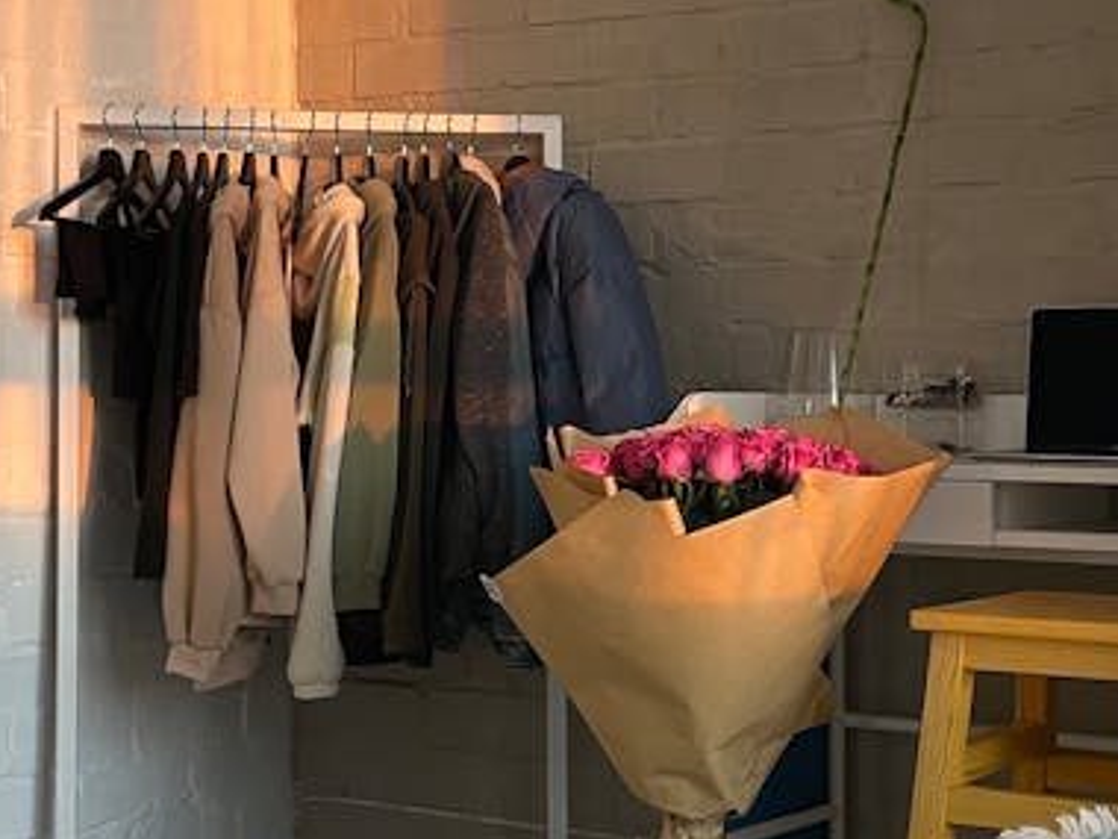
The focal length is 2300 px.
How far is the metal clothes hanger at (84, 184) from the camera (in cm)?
410.9
